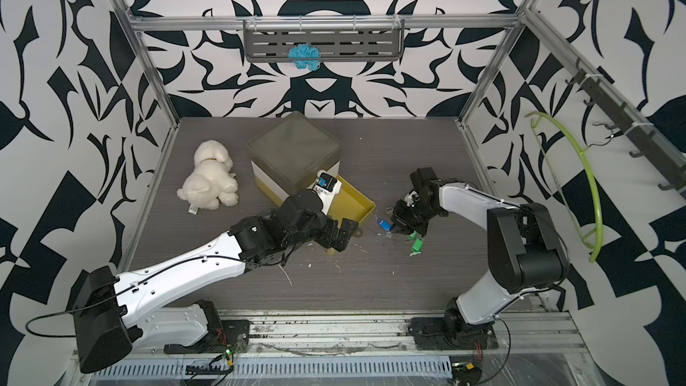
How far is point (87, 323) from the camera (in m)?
0.430
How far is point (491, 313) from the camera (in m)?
0.592
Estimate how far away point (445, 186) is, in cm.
67.8
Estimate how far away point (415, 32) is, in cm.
99.5
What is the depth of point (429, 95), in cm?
119.4
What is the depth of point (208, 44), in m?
1.014
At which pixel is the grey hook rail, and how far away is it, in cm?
(597, 94), 66.3 cm
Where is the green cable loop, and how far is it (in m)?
(596, 245), 0.653 m
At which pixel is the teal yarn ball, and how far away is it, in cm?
(302, 50), 92.7 cm
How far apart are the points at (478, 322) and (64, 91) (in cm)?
104.6
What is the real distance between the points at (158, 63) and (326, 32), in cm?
59.1
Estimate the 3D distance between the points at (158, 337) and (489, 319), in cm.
63.9
